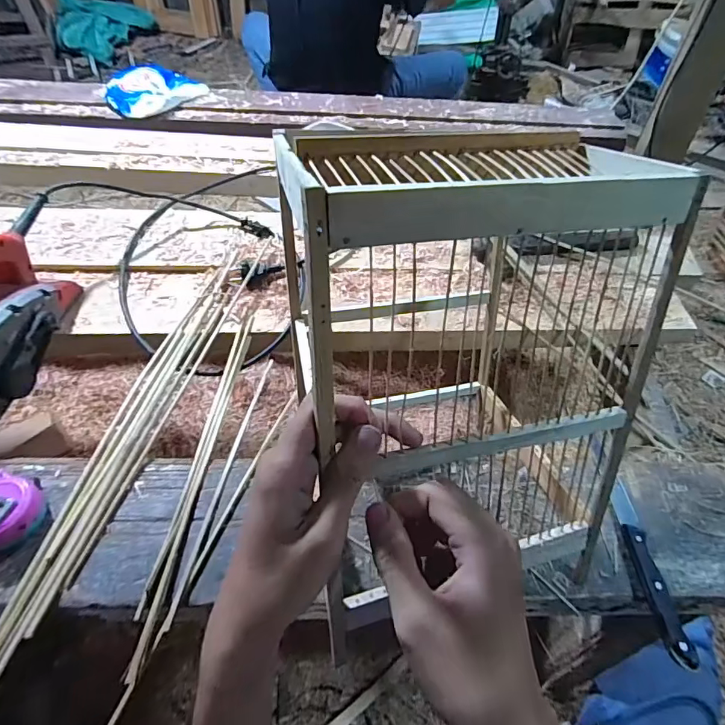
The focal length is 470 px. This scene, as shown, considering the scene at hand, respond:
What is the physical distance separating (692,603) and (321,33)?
1.519 m

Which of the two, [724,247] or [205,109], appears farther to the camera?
[724,247]

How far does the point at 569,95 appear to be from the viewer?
211.0 centimetres

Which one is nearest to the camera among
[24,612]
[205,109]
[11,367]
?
[24,612]

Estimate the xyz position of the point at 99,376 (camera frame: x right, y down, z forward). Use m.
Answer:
(-0.527, 0.015, 1.053)

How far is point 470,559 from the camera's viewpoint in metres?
0.248

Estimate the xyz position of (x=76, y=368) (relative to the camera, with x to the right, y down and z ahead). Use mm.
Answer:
(-591, -1, 1090)

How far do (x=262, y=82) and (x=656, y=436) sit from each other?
1.706 m

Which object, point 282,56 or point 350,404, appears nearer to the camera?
point 350,404

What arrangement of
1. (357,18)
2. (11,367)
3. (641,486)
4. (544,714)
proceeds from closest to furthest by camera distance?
1. (544,714)
2. (641,486)
3. (11,367)
4. (357,18)

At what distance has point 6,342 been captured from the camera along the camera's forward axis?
0.533m

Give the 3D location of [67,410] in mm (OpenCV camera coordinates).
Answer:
(-553, 80, 1000)

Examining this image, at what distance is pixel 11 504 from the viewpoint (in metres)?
0.453

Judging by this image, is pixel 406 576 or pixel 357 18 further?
pixel 357 18

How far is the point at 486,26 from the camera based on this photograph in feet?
6.871

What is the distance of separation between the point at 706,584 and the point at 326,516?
1.273ft

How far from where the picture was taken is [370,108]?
37.81 inches

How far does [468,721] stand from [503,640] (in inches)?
1.42

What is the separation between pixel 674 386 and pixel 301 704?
112.4 centimetres

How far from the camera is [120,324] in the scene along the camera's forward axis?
0.636 meters

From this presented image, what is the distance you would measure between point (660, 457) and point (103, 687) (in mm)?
901

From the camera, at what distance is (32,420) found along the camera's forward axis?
3.194 ft

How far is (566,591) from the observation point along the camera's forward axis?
16.62 inches
